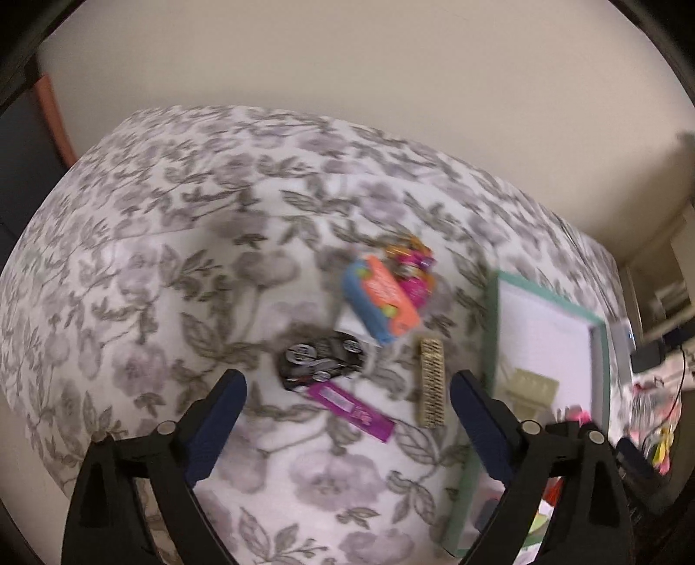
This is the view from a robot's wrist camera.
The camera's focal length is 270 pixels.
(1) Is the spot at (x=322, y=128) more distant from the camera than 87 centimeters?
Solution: no
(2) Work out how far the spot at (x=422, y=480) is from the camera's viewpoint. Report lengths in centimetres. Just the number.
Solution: 18.7
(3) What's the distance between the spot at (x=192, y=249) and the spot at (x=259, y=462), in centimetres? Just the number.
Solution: 22.3
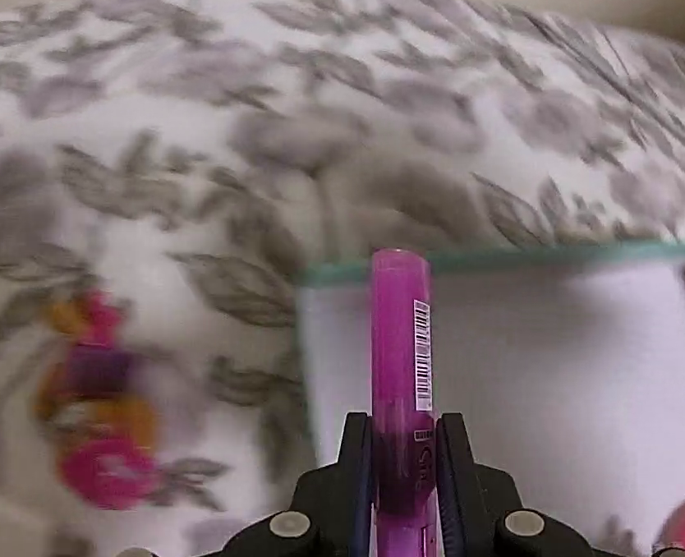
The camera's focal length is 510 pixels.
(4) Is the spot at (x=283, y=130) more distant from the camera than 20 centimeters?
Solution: yes
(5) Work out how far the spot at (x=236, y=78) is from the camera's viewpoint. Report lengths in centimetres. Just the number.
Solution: 26.1
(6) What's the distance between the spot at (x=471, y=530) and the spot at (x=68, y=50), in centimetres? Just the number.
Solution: 33.0
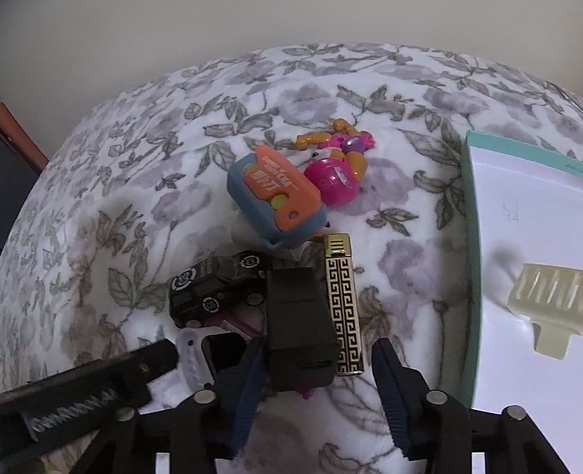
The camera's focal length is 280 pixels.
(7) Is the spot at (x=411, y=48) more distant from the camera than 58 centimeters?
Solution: no
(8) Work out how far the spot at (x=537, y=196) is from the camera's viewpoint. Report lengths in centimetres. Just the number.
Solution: 15.4
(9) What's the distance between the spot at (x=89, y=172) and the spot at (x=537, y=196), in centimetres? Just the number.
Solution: 55.8
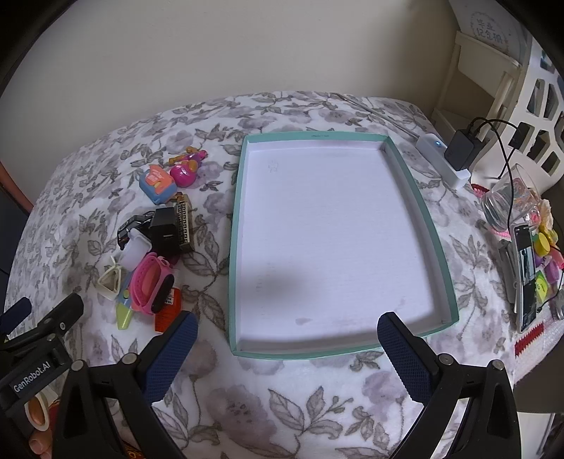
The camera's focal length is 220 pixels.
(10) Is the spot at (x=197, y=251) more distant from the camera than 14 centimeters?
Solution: yes
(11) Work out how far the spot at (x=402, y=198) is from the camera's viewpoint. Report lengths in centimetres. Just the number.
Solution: 26.5
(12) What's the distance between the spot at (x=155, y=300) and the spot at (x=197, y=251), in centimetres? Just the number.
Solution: 8.3
